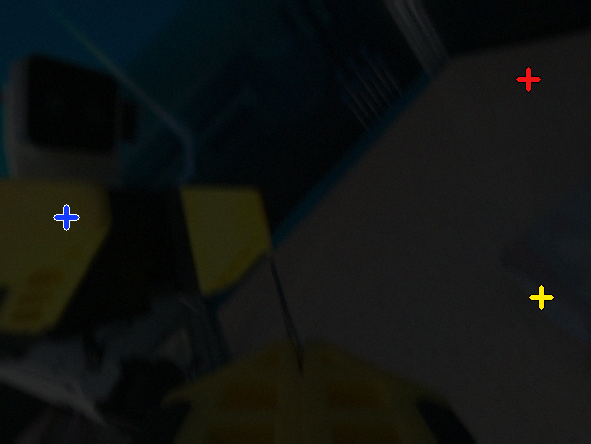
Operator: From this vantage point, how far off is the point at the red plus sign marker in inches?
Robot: I'd say 21.0 inches.
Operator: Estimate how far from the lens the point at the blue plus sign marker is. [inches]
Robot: About 4.0 inches.
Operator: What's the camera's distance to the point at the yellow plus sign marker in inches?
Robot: About 10.2 inches.
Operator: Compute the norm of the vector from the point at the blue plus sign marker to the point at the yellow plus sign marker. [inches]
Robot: My estimate is 11.6 inches.
